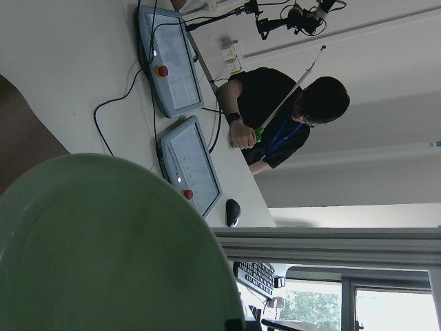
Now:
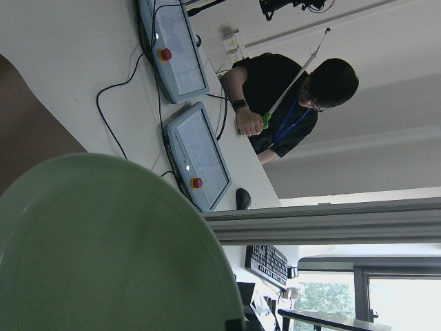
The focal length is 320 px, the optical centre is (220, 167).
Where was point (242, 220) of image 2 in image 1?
[226, 237]
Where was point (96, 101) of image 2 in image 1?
[93, 115]
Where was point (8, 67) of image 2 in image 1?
[13, 90]
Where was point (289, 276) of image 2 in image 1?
[276, 286]
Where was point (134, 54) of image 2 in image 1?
[132, 70]
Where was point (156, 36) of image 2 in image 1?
[154, 54]
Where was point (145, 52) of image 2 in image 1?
[143, 68]
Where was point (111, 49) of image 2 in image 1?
[110, 66]
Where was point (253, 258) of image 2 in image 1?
[240, 268]
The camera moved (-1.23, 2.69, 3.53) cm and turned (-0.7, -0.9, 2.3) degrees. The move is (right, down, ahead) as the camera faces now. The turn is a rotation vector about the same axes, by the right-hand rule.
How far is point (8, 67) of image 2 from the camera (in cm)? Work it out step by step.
In image 1: (13, 90)
Lens distortion: small
Without the rotation = (13, 90) rotated by (0.7, 0.9, -2.3) degrees = (17, 95)
Shift in y = 95 − 67 = 28 px
Pixels from centre = 95 − 167 = -72 px
Depth = (focal length × move down − pixels from centre × move ahead) / shift = (320 × 2.69 − (-72) × 3.53) / 28 = (860.8 − (-254.16)) / 28 = 1114.96 / 28 = 39.8 cm
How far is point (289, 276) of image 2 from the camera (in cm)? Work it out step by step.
In image 1: (276, 286)
Lens distortion: small
Without the rotation = (276, 286) rotated by (0.7, 0.9, -2.3) degrees = (286, 279)
Shift in x = 286 − 289 = -3 px, too small to triangulate
Estimated depth ≈ 156.9 cm
